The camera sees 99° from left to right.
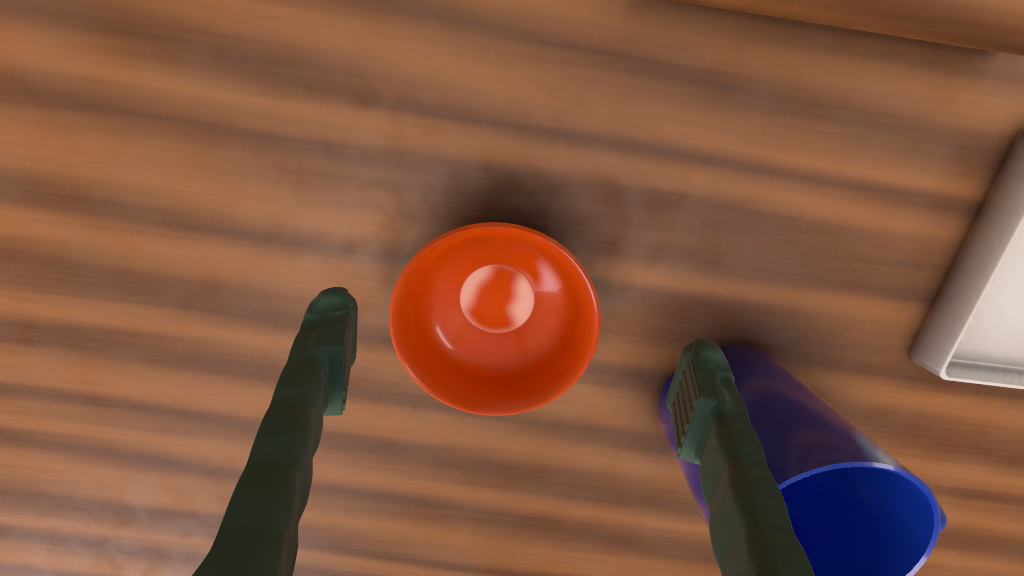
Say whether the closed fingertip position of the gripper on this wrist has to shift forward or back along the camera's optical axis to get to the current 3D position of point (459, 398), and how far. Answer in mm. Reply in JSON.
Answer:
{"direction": "forward", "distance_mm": 94}

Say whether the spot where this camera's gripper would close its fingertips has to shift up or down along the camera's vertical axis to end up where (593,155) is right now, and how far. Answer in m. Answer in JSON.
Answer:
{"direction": "up", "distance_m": 0.104}

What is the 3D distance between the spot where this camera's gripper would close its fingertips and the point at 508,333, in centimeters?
12.2

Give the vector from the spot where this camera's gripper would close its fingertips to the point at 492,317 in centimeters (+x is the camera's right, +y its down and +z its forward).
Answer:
(-1.5, -0.4, 11.8)

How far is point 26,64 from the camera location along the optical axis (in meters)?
0.247

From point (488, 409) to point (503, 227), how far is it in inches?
4.48

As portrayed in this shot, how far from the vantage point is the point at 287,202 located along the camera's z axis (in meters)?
0.274

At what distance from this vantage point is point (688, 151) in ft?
0.867

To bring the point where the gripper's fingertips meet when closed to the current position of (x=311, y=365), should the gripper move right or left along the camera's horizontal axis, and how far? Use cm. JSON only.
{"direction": "left", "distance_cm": 5.9}

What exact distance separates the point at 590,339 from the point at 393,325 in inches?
4.44

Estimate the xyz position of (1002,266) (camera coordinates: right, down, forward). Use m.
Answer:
(0.321, -0.014, 0.286)

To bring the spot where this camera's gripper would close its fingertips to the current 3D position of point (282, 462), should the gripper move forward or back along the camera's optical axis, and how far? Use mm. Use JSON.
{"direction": "back", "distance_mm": 84}

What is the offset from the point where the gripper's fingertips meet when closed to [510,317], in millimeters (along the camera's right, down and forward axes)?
(-3, -4, 118)

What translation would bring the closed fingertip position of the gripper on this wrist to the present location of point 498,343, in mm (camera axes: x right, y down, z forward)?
(-12, 13, 121)

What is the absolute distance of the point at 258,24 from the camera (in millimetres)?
241

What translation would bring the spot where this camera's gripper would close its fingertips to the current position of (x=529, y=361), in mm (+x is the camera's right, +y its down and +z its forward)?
(9, 25, 116)

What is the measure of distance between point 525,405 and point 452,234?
114 millimetres

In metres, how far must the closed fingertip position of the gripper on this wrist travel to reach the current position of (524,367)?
0.119

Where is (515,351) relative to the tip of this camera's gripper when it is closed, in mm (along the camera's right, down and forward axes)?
(0, 19, 120)

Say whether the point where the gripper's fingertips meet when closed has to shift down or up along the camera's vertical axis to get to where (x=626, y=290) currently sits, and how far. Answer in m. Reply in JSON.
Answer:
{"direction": "up", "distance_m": 0.023}
